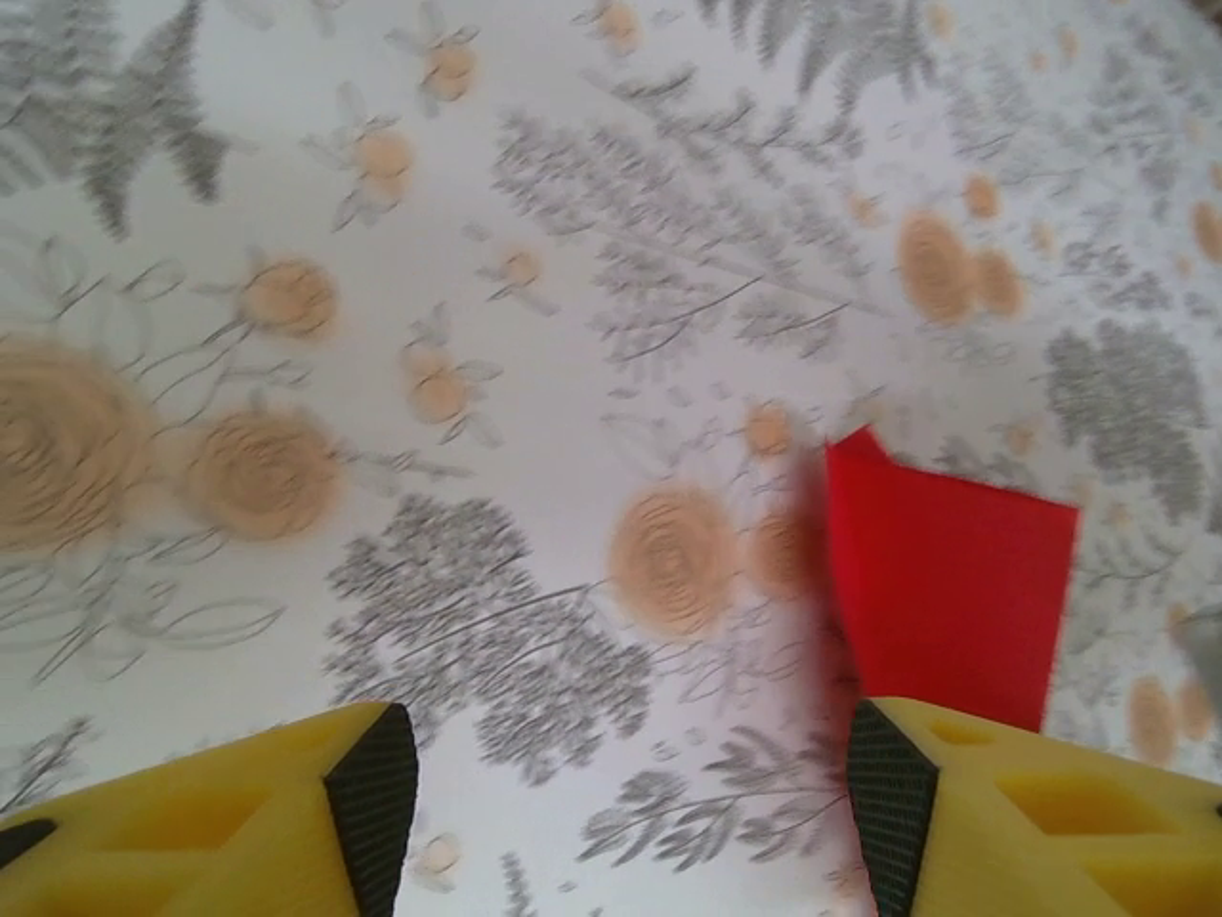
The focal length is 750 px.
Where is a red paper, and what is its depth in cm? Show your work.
Location: (948, 564)
Endpoints: (832, 554), (1063, 605)
Apparent size = √((1063 − 832)² + (605 − 554)²) = 237 px
Physical size ≈ 7.0 cm
Depth = focal length × physical size / apparent size = 750 × 7.0 / 237 = 22.2 cm
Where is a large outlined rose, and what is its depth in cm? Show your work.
Location: (79, 428)
Endpoints: (77, 352), (77, 541)
Apparent size = 541 − 352 = 189 px
Physical size ≈ 3.6 cm
Depth = focal length × physical size / apparent size = 750 × 3.6 / 189 = 14.3 cm
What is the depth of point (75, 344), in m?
0.142
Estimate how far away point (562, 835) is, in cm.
17.7
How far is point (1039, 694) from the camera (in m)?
0.215
